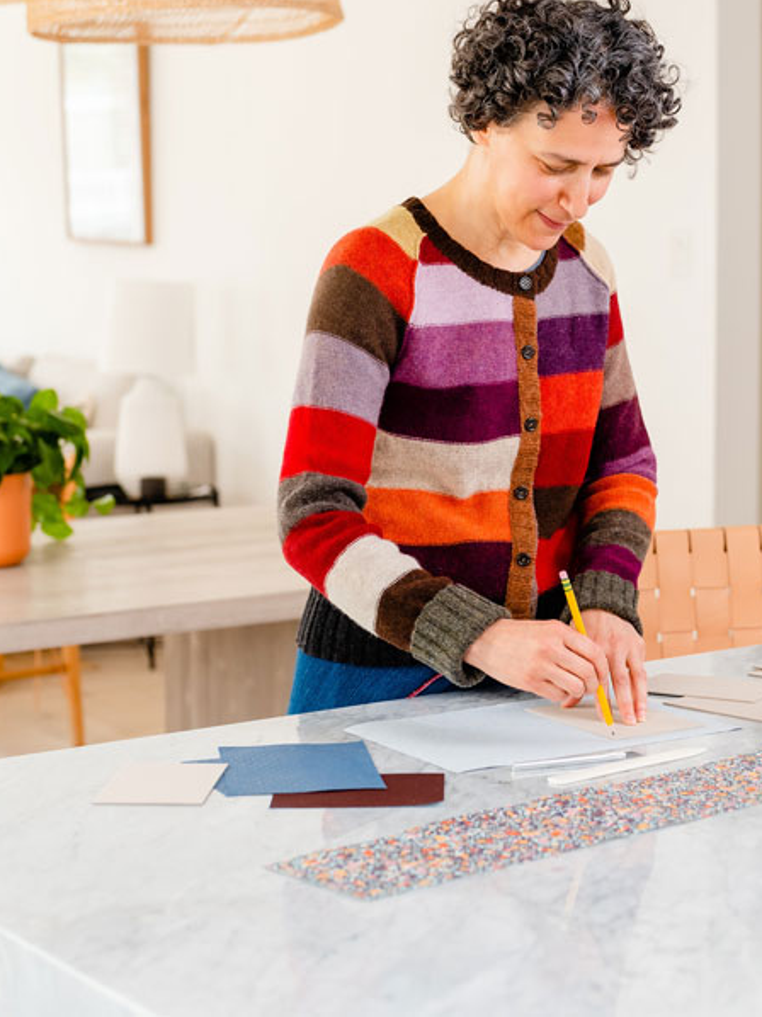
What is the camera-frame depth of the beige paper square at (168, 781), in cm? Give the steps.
Edge pixels: (104, 784), (217, 784)
True size parallel to the image plane ≈ 9.1 cm
Apparent size = 217 - 104 = 113 px
Focal length ≈ 1760 px
Distance = focal length * true size / apparent size = 1760 * 9.1 / 113 = 141.7 cm
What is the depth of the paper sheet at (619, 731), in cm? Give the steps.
Edge pixels: (539, 715), (697, 725)
True size parallel to the image plane ≈ 14.7 cm
Apparent size = sqrt((697 - 539)^2 + (725 - 715)^2) = 158 px
Distance = focal length * true size / apparent size = 1760 * 14.7 / 158 = 163.7 cm
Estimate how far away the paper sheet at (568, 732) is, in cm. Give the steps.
Edge pixels: (347, 730), (740, 727)
True size parallel to the image plane ≈ 35.4 cm
Apparent size = sqrt((740 - 347)^2 + (730 - 727)^2) = 393 px
Distance = focal length * true size / apparent size = 1760 * 35.4 / 393 = 158.5 cm
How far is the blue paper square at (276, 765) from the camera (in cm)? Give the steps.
Edge pixels: (191, 762), (369, 752)
True size parallel to the image plane ≈ 15.0 cm
Apparent size = sqrt((369 - 191)^2 + (762 - 752)^2) = 178 px
Distance = focal length * true size / apparent size = 1760 * 15.0 / 178 = 148.3 cm
